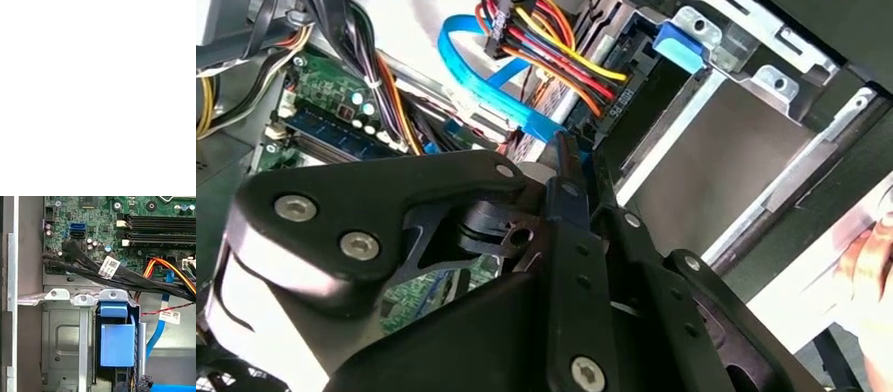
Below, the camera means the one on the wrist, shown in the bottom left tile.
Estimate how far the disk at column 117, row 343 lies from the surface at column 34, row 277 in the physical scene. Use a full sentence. The distance of the surface at column 34, row 277 from the disk at column 117, row 343 is about 5.6 in.
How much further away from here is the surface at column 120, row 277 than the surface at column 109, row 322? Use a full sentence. Along the depth axis, the surface at column 120, row 277 lies beyond the surface at column 109, row 322 by 2.8 in.
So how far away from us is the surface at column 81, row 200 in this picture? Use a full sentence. The surface at column 81, row 200 lies at roughly 11.8 in from the camera.
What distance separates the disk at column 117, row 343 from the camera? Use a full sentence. Relative to the camera, the disk at column 117, row 343 sits at a depth of 6.5 in.
